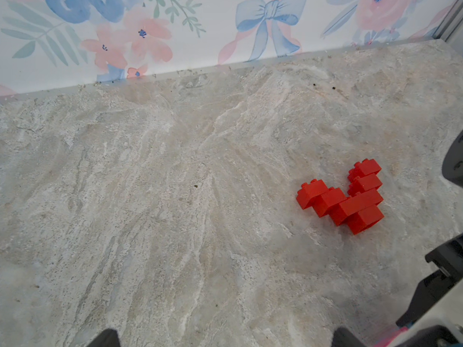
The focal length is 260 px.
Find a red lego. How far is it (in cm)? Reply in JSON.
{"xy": [312, 190], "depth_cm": 34.7}
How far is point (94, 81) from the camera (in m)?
0.467
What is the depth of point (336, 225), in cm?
35.8
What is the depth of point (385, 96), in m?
0.508
